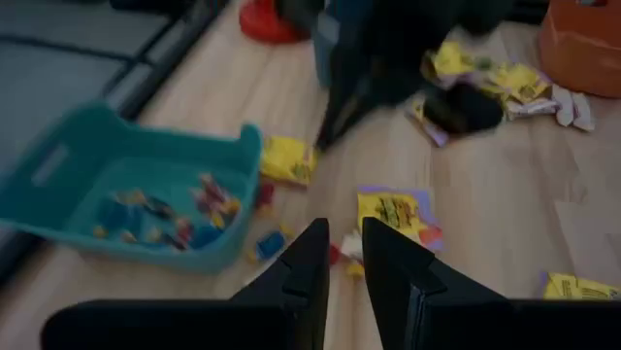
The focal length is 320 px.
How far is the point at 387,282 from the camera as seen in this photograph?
7.8 centimetres

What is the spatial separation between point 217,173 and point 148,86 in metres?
0.185

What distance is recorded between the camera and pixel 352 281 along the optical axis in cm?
29.8

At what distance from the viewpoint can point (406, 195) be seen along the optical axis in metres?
0.350

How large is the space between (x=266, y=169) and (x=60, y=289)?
221 millimetres

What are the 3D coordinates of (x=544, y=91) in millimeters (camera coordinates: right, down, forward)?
(352, -130, 471)

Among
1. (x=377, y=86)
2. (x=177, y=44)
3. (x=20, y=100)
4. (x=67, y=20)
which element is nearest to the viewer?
(x=377, y=86)

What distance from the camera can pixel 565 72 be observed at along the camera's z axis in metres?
0.466

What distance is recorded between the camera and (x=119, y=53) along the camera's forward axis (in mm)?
1872

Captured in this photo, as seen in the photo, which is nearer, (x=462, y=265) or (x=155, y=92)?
(x=462, y=265)

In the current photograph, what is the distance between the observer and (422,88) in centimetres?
23.1

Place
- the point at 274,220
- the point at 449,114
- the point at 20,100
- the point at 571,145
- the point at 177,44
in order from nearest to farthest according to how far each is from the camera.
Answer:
the point at 449,114
the point at 274,220
the point at 571,145
the point at 177,44
the point at 20,100

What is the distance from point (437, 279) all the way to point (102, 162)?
15.29 inches

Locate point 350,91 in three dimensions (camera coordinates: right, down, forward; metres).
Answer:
(0.027, -0.061, 0.225)

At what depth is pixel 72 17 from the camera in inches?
82.23

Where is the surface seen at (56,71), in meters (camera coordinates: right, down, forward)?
(-1.445, -0.600, 1.754)

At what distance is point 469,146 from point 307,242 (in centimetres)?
39.1

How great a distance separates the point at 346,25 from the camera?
218mm

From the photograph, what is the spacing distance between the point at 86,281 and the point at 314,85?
1.204 ft

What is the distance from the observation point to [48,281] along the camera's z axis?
0.937 feet

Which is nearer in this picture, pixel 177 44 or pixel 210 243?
pixel 210 243

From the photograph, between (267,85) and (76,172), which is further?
(267,85)

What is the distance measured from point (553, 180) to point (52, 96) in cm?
211.9
